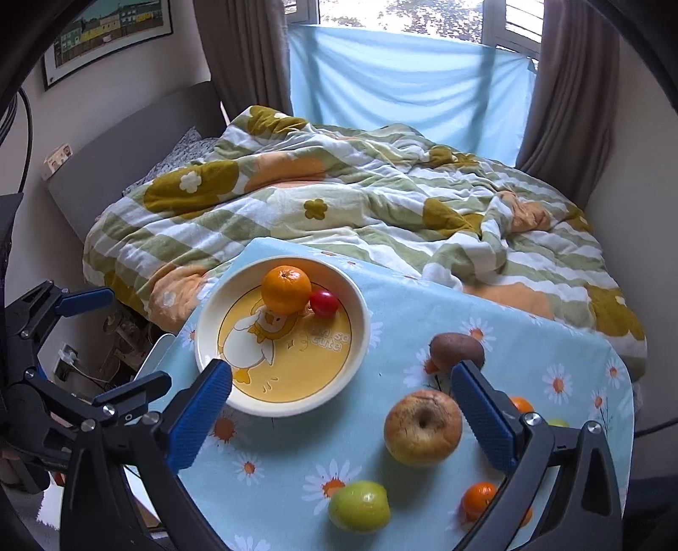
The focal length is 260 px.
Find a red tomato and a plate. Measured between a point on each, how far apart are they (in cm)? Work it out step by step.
Red tomato: pixel (323, 303), depth: about 29.4 cm
Plate: pixel (290, 364), depth: about 27.5 cm
Gap in the image plane: about 7.6 cm
Depth gap = 29.4 - 27.5 = 1.9 cm
Total distance = sqrt(gap in the image plane^2 + depth gap^2) = sqrt(7.6^2 + 1.9^2) = 7.8 cm
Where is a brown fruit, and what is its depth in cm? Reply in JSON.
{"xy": [422, 427], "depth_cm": 19.0}
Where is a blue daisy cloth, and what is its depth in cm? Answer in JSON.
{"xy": [262, 479], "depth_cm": 20.3}
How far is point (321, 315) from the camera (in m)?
0.297
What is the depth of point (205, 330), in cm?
27.9
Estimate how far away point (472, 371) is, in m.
0.098
